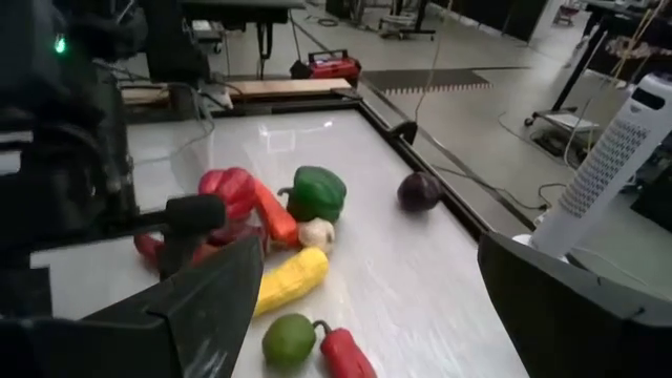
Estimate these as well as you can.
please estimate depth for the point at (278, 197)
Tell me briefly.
Looks like 53 cm.
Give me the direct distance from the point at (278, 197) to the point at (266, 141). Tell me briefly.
roughly 17 cm
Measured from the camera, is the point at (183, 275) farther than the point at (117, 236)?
No.
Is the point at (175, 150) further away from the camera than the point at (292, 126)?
No.
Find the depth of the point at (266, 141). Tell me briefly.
Around 65 cm.
